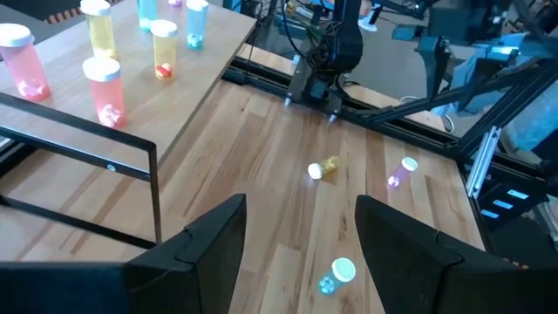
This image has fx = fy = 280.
If you extend the line from the pink bottle at (101, 66) through the white cap at (16, 37) beyond the white cap at (16, 37), does it keep heading left or right horizontally?
left

Which half of the photo should I crop off to keep the pink bottle at (101, 66), left or right?
right

Would telling the robot to swing its gripper rightward in the camera frame send it away from it or toward it, with respect to the white cap at (16, 37)?
away from it

